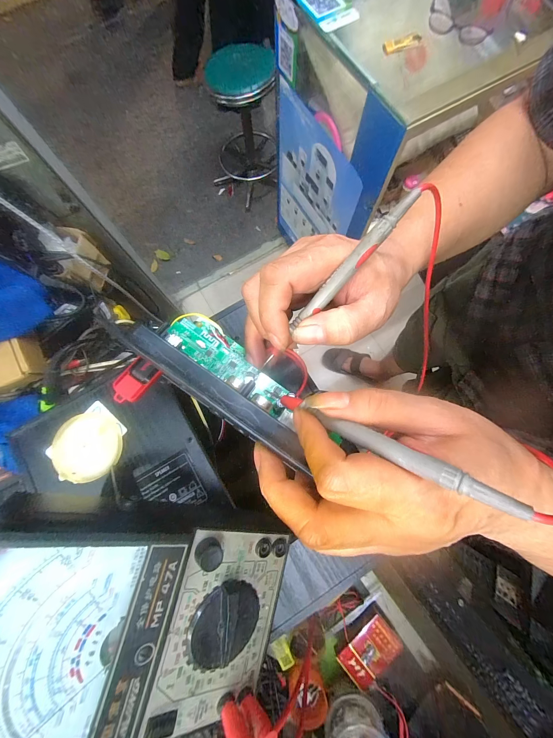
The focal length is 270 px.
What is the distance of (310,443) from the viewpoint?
0.14 m

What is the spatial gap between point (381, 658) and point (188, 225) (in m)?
2.04

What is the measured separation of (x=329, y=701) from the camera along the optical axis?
1.255 feet

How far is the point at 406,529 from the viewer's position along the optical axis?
0.417 ft

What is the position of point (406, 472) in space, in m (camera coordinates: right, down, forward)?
(0.059, 0.046, 0.123)

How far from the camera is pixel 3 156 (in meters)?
0.43

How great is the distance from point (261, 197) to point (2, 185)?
156.2cm

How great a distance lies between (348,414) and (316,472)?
0.04m

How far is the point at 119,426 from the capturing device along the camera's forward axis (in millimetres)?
241

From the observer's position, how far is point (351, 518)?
0.13 meters

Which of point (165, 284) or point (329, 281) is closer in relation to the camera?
point (329, 281)

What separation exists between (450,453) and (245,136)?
2197 millimetres

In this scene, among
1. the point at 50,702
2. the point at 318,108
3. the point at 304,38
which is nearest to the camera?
the point at 50,702

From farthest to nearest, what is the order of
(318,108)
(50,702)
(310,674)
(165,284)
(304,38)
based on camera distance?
(165,284) → (318,108) → (304,38) → (310,674) → (50,702)

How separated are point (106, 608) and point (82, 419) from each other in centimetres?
15.7

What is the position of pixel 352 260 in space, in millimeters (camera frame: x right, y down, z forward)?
(46, -65, 165)

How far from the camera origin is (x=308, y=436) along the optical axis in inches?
5.67

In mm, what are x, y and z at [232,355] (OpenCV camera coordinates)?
(-33, -11, 209)

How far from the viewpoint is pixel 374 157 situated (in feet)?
2.23

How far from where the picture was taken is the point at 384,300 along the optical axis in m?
0.19

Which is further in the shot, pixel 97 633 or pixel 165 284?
pixel 165 284

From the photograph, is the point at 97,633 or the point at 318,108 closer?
the point at 97,633

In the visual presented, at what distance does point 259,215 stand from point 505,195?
1694mm
